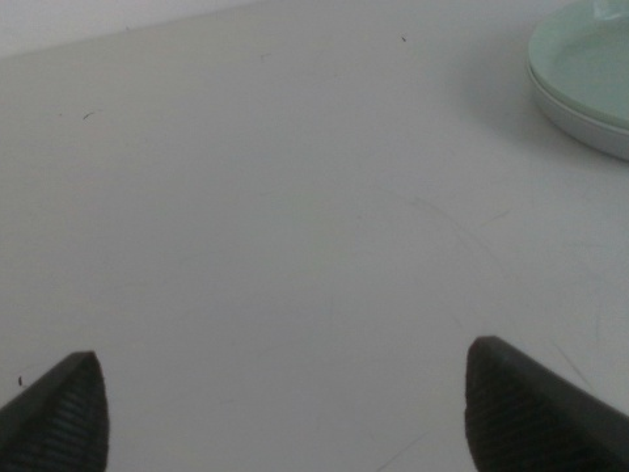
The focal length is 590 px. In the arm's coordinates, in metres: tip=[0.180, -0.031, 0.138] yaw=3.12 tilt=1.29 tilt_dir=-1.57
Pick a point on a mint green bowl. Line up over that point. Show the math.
Mint green bowl: at (609, 45)
Going straight down, the gripper lands: below the image
Offset right in the image ≈ 0.232 m
Offset up in the image ≈ 0.333 m
Image right, in the arm's axes = (cos(yaw), sin(yaw)) = (cos(3.12), sin(3.12)) = (-1.000, 0.022)
Image up, in the arm's axes = (-sin(yaw), cos(yaw)) = (-0.022, -1.000)
Move = offset right · image right + offset up · image up = 0.232 · (-1.000, 0.022) + 0.333 · (-0.022, -1.000) = (-0.239, -0.328) m
Target = tip + move = (0.180, -0.031) + (-0.239, -0.328) = (-0.059, -0.359) m
Length of the move = √((-0.239)² + (-0.328)²) = 0.406 m
Lined up already (within 0.02 m)? 0.406 ≥ 0.02, so no
